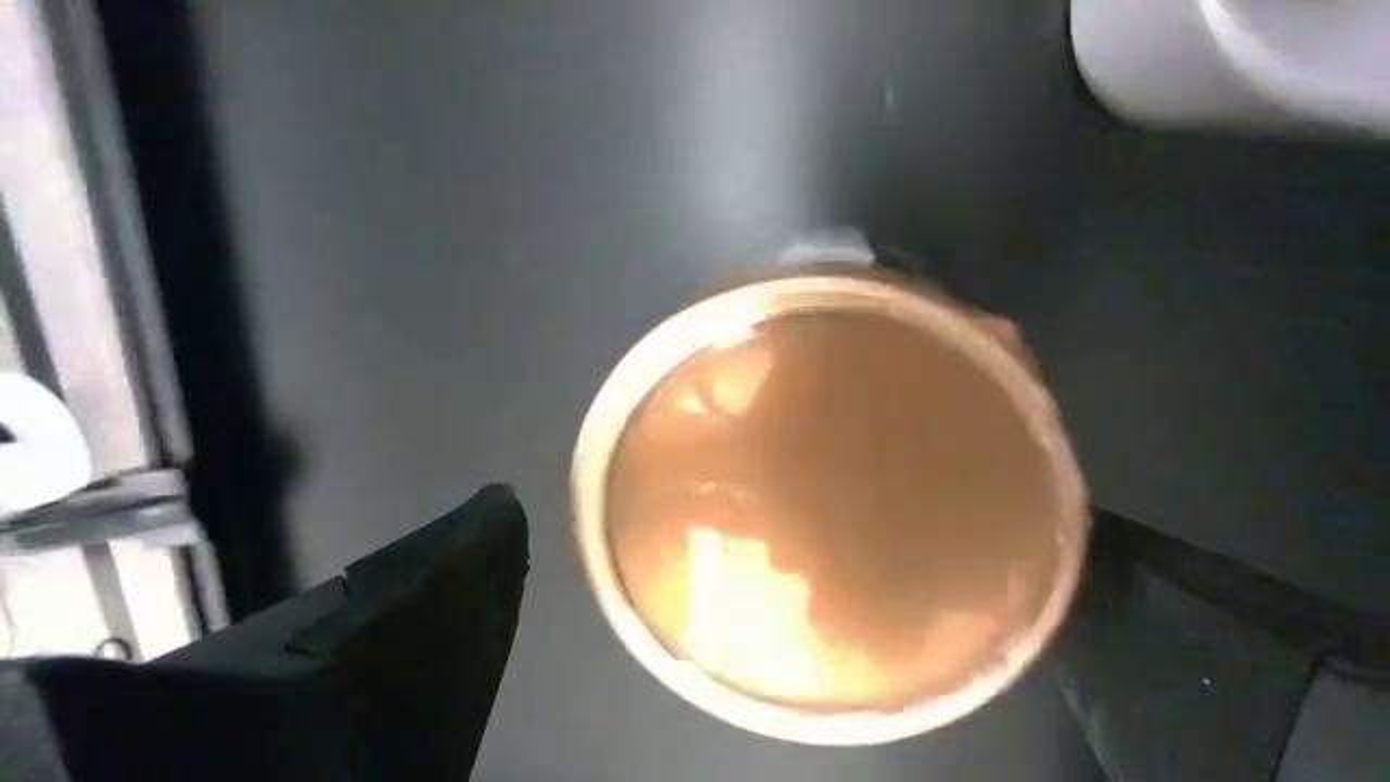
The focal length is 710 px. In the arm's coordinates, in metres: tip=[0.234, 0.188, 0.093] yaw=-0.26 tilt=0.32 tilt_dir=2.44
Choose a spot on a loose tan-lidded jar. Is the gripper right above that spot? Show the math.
Loose tan-lidded jar: pixel (828, 496)
Going straight down, the gripper lands at: (766, 520)
Error right in the image ≈ 0.013 m
Error up in the image ≈ 0.015 m
Image right, in the arm's axes = (cos(yaw), sin(yaw)) = (cos(-0.26), sin(-0.26)) = (0.966, -0.257)
Image up, in the arm's axes = (-sin(yaw), cos(yaw)) = (0.257, 0.966)
Move = error right × image right + error up × image up = 0.013 × (0.966, -0.257) + 0.015 × (0.257, 0.966) = (0.016, 0.011) m
Goal = tip + move = (0.234, 0.188) + (0.016, 0.011) = (0.250, 0.199) m
Length of the move = √(0.016² + 0.011²) = 0.019 m
Lined up (within 0.02 m)? 0.019 < 0.02, so yes
